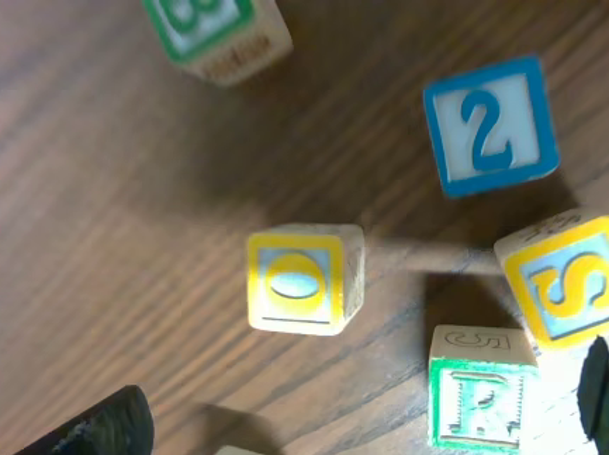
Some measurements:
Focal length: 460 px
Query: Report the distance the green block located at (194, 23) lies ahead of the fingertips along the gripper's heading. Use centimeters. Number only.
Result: 7.4
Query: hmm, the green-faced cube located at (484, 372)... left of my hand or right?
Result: right
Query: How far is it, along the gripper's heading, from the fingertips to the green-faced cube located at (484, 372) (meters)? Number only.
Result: 0.029
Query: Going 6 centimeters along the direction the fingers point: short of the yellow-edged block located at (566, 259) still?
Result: nope
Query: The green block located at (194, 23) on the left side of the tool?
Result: yep
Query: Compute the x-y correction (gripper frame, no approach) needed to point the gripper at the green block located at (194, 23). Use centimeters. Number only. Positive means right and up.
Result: -4.7, +7.7
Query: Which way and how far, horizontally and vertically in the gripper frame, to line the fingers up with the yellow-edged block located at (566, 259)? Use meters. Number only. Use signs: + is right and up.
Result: +0.054, +0.021
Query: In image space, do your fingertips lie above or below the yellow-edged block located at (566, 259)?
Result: below
